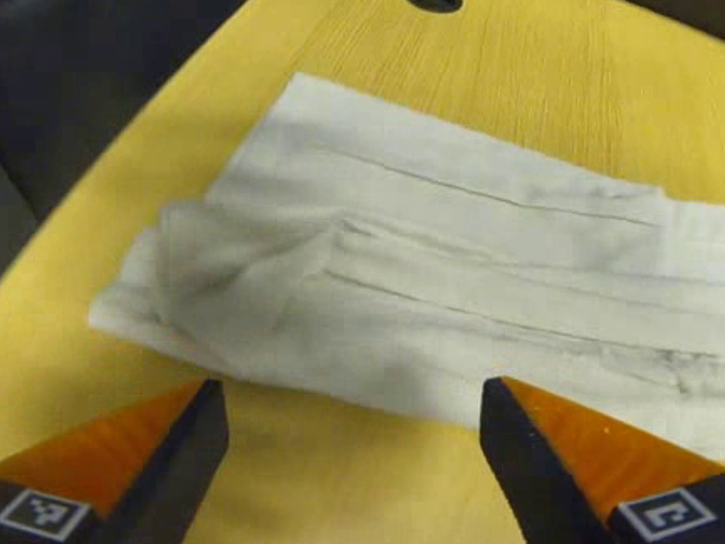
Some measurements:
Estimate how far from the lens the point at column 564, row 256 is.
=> 30.3 centimetres
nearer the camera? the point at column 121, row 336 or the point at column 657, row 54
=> The point at column 121, row 336
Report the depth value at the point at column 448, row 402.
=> 24.4 centimetres
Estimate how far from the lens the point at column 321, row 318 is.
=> 25.5 centimetres
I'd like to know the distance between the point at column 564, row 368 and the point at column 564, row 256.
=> 8.2 centimetres
